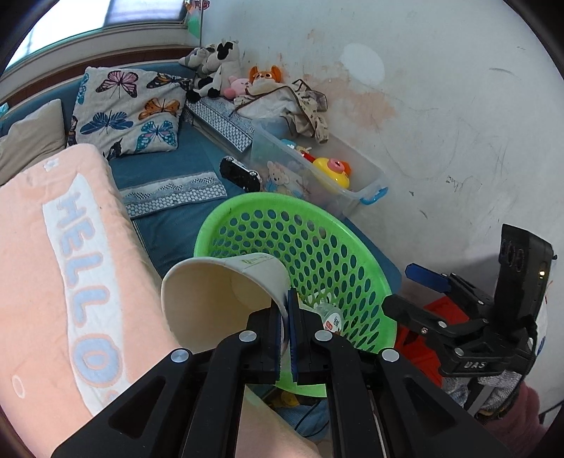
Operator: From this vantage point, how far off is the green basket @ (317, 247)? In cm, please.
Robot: 36.4
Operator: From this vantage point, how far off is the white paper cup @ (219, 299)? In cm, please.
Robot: 15.0
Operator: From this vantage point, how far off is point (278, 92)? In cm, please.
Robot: 73.7
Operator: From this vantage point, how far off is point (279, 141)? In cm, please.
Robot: 59.0
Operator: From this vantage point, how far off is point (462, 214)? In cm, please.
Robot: 55.7
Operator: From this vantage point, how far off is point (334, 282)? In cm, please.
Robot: 36.2
